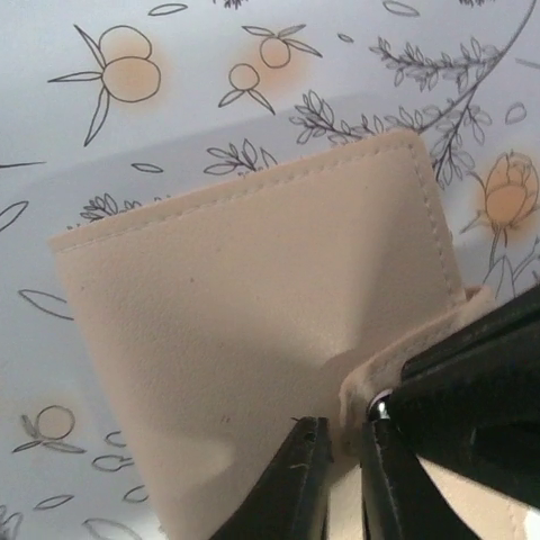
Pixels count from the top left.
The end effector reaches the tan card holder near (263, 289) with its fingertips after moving 0.6 inches left, 1.1 inches up and 0.4 inches forward.
